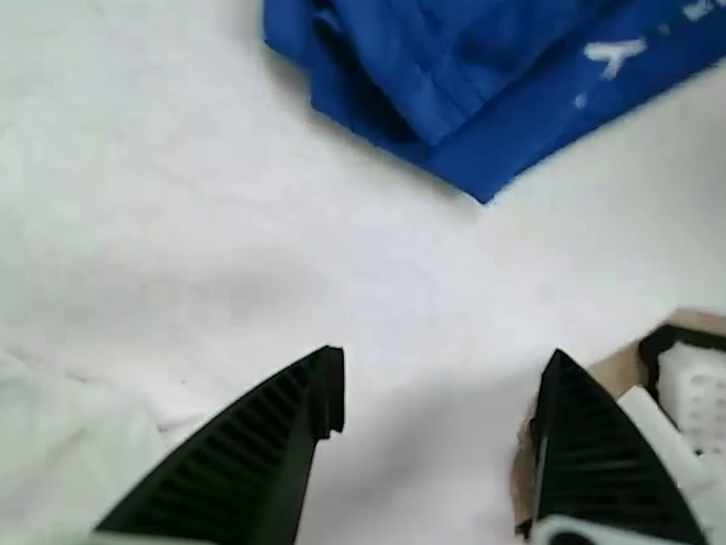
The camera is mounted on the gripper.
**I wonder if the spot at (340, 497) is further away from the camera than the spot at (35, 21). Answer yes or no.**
yes

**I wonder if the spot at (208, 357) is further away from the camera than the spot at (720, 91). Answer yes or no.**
yes

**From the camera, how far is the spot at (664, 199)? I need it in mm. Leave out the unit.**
199

